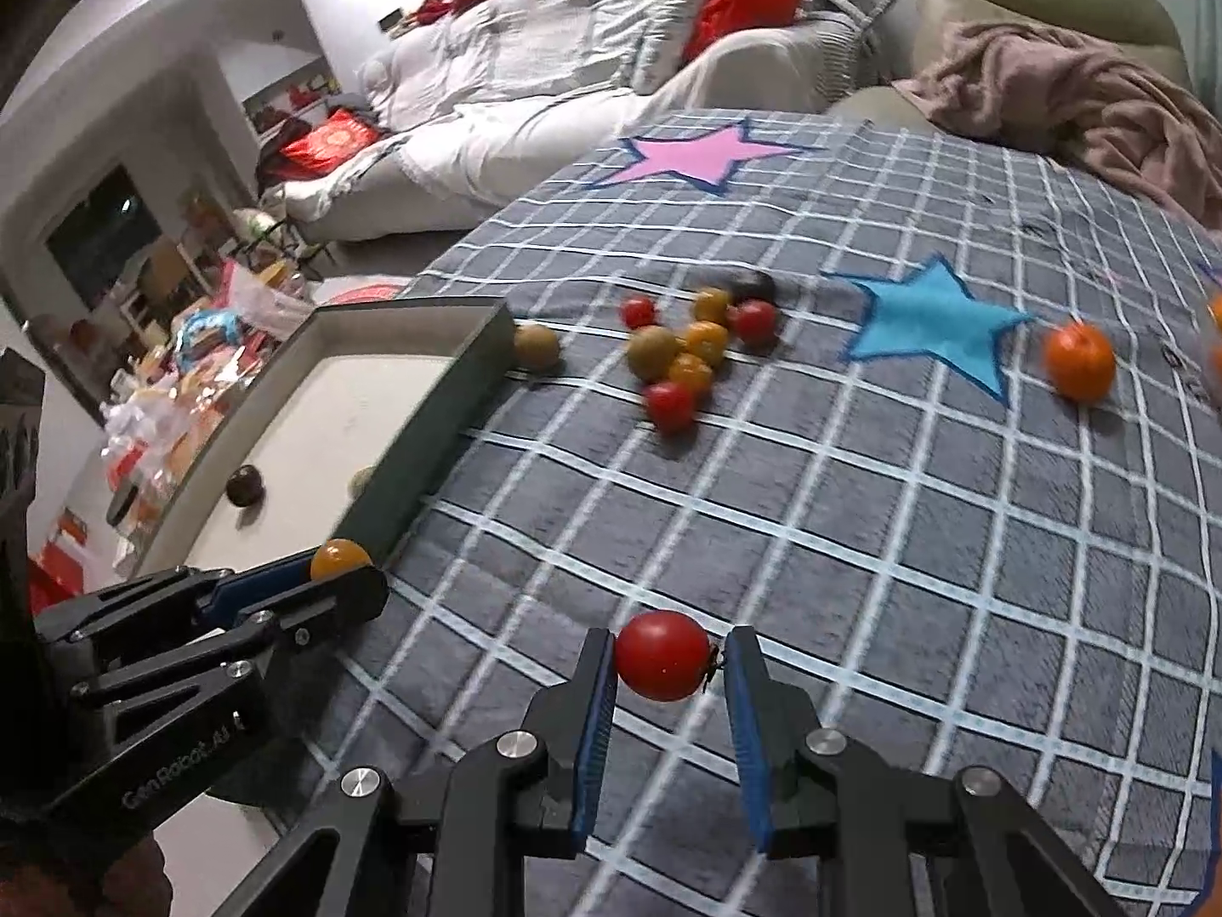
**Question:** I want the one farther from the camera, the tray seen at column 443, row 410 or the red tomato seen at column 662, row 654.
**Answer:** The tray.

